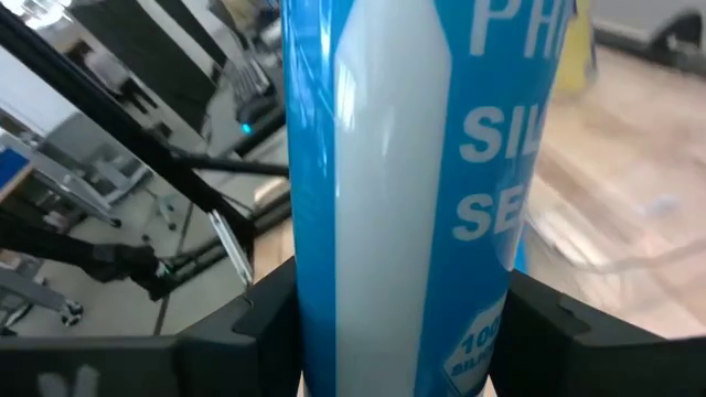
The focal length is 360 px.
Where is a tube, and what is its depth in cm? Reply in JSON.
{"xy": [420, 75], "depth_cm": 4.9}
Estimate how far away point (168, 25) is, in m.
4.062
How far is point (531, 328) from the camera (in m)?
0.068
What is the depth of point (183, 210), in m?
3.304
